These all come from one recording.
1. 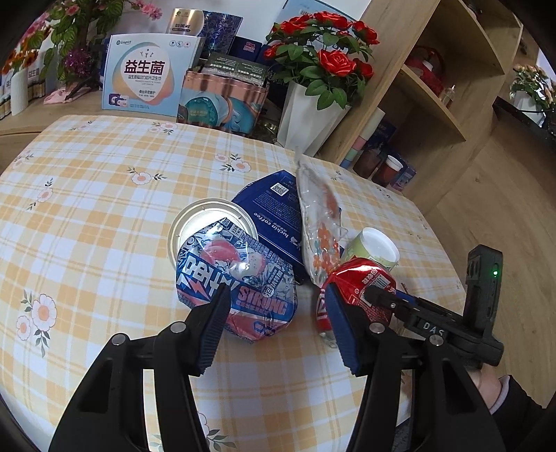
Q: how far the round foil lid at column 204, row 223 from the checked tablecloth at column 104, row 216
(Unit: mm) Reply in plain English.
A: The Euclidean distance from the round foil lid at column 204, row 223 to the checked tablecloth at column 104, row 216 measures 142 mm.
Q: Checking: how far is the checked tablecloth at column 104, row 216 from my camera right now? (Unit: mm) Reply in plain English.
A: The z-distance from the camera to the checked tablecloth at column 104, row 216 is 198 mm.
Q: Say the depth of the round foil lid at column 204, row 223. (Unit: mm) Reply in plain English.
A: From the lens, the round foil lid at column 204, row 223 is about 193 mm away.
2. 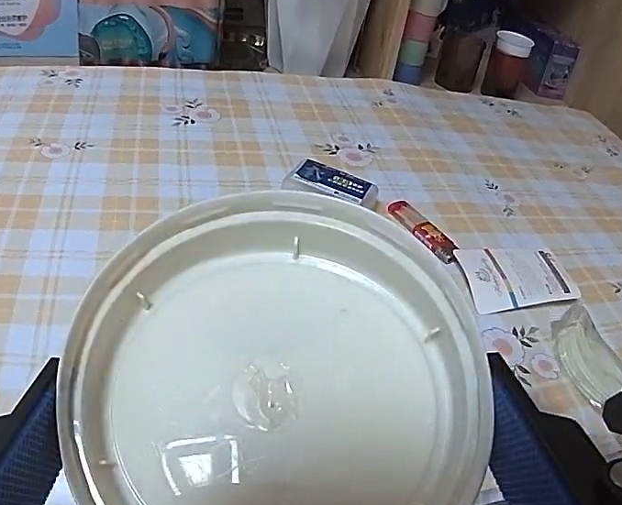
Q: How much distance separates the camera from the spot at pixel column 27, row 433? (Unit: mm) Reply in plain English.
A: As far as I can tell, the spot at pixel column 27, row 433 is 90 mm from the camera.
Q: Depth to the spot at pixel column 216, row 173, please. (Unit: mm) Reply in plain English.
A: The depth of the spot at pixel column 216, row 173 is 530 mm.
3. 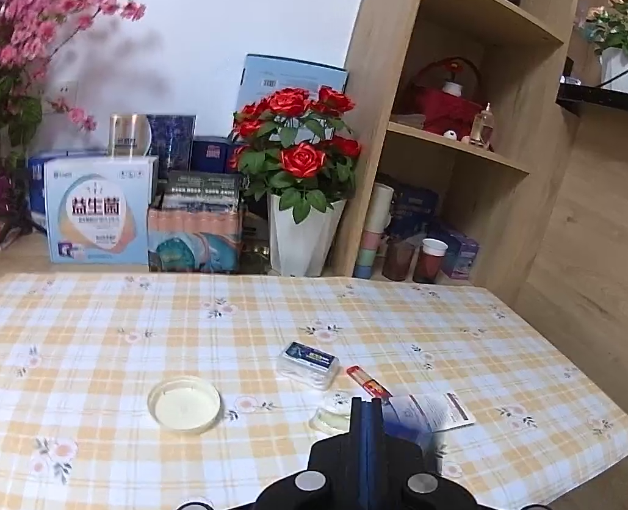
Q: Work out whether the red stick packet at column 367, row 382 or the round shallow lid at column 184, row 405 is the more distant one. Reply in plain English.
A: Between the red stick packet at column 367, row 382 and the round shallow lid at column 184, row 405, the one lying at greater depth is the red stick packet.
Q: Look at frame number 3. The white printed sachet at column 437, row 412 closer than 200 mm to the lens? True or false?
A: false
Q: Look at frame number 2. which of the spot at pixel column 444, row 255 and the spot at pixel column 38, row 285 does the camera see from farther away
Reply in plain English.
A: Of the pair the spot at pixel column 444, row 255 and the spot at pixel column 38, row 285, the one farther out is the spot at pixel column 444, row 255.
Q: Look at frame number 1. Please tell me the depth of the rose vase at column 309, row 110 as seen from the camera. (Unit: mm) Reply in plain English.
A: Looking through the camera, the rose vase at column 309, row 110 is about 454 mm away.
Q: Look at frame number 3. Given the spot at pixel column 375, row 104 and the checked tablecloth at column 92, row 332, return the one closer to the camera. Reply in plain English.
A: Comparing how far the spot at pixel column 375, row 104 and the checked tablecloth at column 92, row 332 are from the camera, the nearer is the checked tablecloth at column 92, row 332.
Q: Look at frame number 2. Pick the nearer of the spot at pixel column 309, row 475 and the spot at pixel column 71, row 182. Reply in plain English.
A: Between the spot at pixel column 71, row 182 and the spot at pixel column 309, row 475, the nearer to the camera turns out to be the spot at pixel column 309, row 475.
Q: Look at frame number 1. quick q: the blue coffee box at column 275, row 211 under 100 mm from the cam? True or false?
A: false
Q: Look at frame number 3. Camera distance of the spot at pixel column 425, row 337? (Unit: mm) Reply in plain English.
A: As far as I can tell, the spot at pixel column 425, row 337 is 657 mm from the camera.
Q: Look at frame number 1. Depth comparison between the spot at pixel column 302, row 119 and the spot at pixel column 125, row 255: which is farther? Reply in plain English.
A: Comparing the spot at pixel column 302, row 119 with the spot at pixel column 125, row 255, the object at greater depth is the spot at pixel column 302, row 119.
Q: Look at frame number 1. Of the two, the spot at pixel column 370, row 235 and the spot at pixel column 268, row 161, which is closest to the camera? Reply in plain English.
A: Out of the spot at pixel column 370, row 235 and the spot at pixel column 268, row 161, closest to the camera is the spot at pixel column 370, row 235.
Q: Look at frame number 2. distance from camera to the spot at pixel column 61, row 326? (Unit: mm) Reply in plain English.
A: The spot at pixel column 61, row 326 lies at roughly 354 mm from the camera.
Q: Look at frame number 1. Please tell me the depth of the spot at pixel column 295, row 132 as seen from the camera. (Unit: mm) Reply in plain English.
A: Relative to the camera, the spot at pixel column 295, row 132 sits at a depth of 514 mm.
